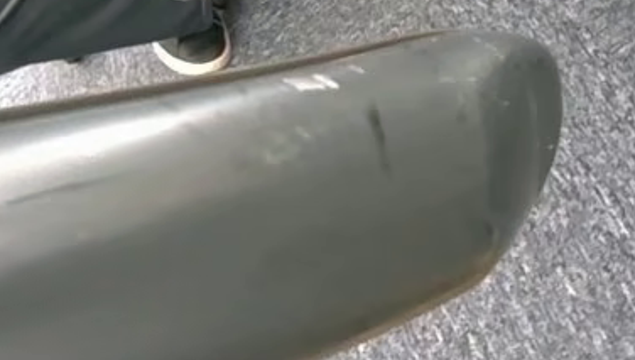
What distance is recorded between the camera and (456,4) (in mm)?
818

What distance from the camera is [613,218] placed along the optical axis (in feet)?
2.148

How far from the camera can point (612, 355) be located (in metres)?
0.622

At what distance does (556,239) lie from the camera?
0.676 m

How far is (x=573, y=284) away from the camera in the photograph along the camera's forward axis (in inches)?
25.86

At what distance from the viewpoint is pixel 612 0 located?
717mm

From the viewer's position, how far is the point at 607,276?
64.3cm

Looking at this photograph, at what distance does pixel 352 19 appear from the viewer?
0.897 m
